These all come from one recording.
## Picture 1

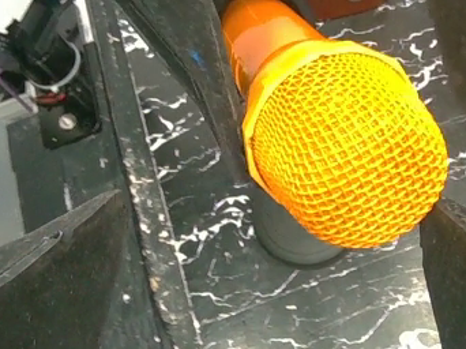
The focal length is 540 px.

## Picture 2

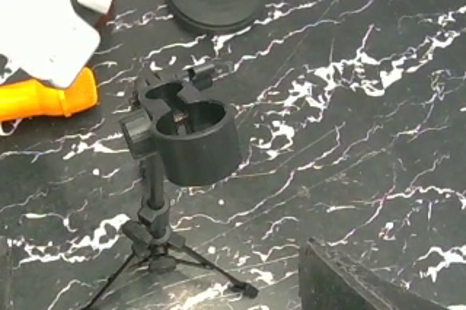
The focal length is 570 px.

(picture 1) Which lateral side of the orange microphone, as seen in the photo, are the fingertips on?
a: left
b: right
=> a
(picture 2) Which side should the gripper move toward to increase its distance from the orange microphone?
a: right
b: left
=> a
